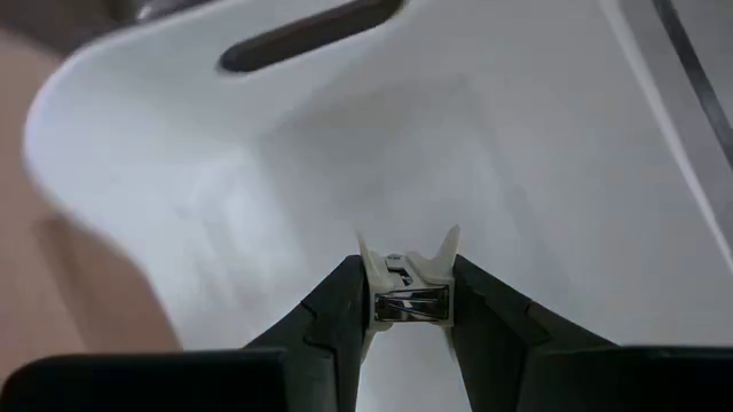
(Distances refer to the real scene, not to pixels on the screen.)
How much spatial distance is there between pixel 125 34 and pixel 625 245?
0.202 m

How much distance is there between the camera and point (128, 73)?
77 millimetres

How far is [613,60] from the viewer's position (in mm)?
180

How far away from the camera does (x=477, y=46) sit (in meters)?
0.169

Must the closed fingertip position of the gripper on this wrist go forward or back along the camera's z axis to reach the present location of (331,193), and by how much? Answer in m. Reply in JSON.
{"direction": "forward", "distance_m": 0.047}

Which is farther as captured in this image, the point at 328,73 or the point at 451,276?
the point at 328,73

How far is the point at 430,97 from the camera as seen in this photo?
16.3cm

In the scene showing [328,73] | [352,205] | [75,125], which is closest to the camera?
[75,125]

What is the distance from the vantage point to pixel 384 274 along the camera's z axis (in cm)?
9.6

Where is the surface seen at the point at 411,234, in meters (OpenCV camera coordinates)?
(0.016, 0.012, 0.160)

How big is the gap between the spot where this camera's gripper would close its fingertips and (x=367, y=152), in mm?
66

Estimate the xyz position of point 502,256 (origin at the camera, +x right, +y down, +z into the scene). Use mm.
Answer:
(56, 23, 165)

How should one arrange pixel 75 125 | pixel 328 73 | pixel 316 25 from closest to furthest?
pixel 75 125 → pixel 316 25 → pixel 328 73

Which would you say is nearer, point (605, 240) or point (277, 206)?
point (277, 206)

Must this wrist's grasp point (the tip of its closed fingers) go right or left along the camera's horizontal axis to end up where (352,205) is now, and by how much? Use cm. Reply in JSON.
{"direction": "left", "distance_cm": 2.0}

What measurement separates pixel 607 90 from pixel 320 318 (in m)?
0.182

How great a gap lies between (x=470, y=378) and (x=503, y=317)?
2.3 cm

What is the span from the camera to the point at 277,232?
5.95 inches

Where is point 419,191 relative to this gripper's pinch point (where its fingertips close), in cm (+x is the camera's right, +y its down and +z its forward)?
(0.9, -2.5, 5.3)

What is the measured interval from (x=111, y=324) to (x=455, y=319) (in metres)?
0.131

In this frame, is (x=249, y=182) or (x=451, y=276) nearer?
(x=451, y=276)

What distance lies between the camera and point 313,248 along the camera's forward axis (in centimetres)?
15.3

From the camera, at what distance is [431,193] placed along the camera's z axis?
162mm

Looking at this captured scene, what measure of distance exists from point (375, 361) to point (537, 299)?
77 mm

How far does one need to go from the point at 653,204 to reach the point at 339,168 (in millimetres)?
152

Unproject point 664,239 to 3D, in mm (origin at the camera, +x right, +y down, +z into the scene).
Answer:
(139, 16, 177)

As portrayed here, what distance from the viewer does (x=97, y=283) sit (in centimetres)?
14.0
